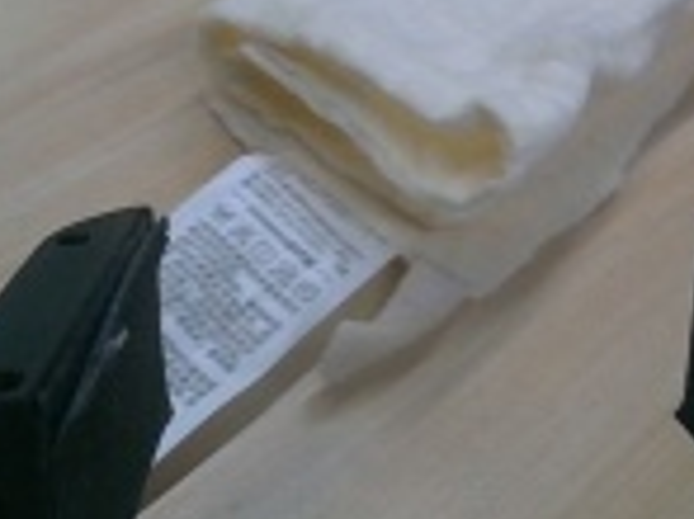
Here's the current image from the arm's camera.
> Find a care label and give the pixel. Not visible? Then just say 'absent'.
(257, 285)
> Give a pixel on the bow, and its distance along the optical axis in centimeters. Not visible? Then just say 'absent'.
absent
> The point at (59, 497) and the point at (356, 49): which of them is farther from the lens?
The point at (356, 49)
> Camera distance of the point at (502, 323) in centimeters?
18.3 cm
